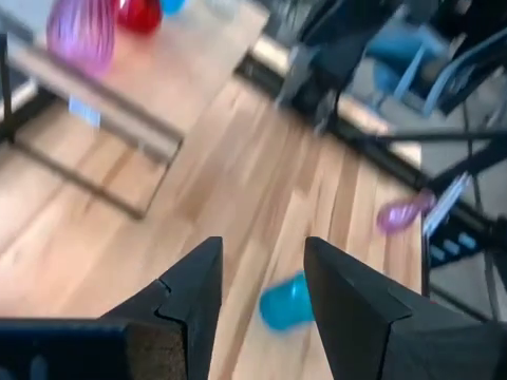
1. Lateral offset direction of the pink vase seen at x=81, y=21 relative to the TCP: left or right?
left
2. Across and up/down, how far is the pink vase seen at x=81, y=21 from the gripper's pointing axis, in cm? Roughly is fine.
left: 17 / up: 10
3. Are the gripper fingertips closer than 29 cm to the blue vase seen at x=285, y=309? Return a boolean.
false
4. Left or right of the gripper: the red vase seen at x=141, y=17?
left
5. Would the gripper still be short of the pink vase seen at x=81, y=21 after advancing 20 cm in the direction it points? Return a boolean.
true
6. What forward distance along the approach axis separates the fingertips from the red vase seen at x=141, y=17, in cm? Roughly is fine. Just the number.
37
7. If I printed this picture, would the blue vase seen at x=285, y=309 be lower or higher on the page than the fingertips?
lower
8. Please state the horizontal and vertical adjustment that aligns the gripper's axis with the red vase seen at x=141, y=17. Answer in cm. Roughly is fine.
left: 13 / up: 12
